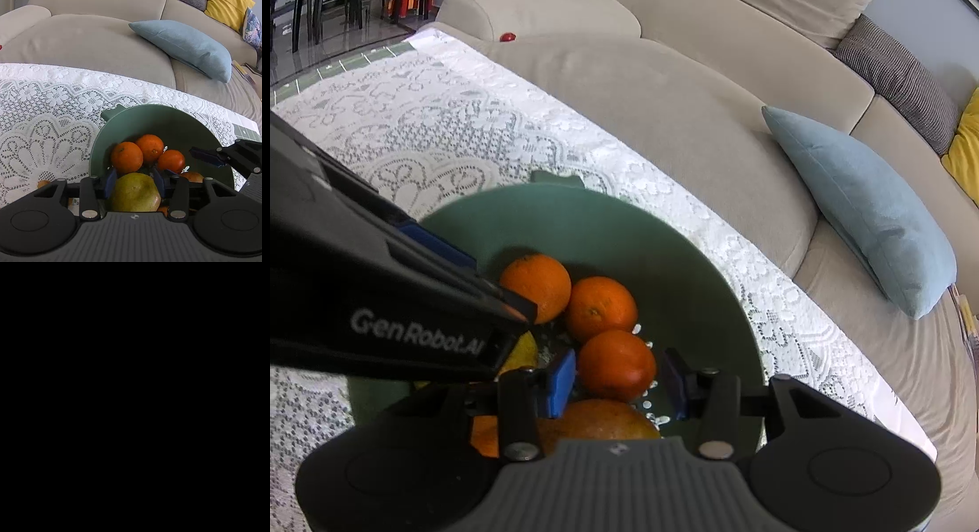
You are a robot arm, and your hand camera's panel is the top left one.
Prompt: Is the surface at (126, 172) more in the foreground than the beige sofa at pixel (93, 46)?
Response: Yes

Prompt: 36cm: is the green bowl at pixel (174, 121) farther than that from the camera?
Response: No

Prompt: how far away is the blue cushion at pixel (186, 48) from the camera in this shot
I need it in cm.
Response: 46.7

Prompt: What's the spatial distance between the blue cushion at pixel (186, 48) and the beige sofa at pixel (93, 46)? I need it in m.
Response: 0.328

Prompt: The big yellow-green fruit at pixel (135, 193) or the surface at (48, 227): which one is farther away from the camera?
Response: big yellow-green fruit at pixel (135, 193)

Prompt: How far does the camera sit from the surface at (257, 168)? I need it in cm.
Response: 10.0

